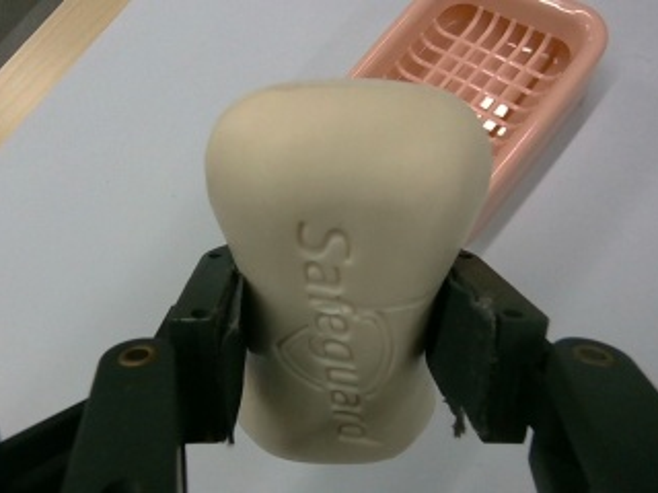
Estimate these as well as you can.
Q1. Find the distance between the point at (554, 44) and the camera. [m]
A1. 0.210

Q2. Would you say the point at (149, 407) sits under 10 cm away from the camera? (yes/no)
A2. yes

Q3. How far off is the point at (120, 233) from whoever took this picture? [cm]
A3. 24.7

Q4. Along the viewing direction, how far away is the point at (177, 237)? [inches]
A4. 9.4

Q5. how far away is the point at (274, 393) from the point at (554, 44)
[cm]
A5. 20.4

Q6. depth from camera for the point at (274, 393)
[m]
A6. 0.095

